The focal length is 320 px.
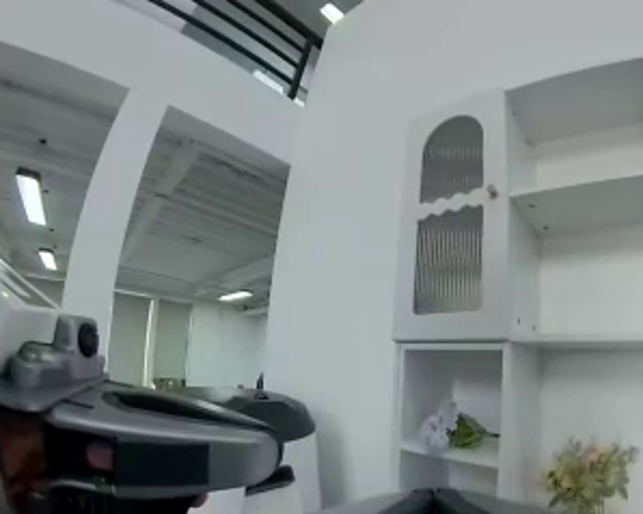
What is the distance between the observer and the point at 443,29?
1.392m

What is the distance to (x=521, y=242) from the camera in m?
0.649

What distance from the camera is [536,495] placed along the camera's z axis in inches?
21.50

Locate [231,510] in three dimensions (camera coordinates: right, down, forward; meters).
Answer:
(-0.298, 0.671, 0.769)

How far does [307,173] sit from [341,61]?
834mm

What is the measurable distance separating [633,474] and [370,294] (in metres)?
1.035

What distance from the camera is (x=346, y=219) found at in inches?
59.16

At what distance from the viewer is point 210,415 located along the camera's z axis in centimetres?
17.0

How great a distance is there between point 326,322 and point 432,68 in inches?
47.71

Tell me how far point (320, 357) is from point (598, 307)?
109.9cm

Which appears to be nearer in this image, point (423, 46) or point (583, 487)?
point (583, 487)

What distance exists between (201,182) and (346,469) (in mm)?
2413

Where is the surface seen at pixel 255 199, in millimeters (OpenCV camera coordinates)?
(-572, -495, 3000)

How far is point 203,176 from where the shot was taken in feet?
8.758

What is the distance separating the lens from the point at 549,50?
904 mm

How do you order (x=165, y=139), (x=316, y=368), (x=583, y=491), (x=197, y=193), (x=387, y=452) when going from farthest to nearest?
(x=197, y=193) → (x=165, y=139) → (x=316, y=368) → (x=387, y=452) → (x=583, y=491)

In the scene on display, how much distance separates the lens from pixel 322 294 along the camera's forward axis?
4.885 feet

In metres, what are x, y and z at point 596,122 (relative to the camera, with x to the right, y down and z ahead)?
(0.709, -0.425, 0.686)

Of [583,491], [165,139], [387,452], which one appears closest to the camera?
[583,491]

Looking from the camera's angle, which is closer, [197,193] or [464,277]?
[464,277]

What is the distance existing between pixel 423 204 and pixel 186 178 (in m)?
2.369

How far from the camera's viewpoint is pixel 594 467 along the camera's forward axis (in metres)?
0.419
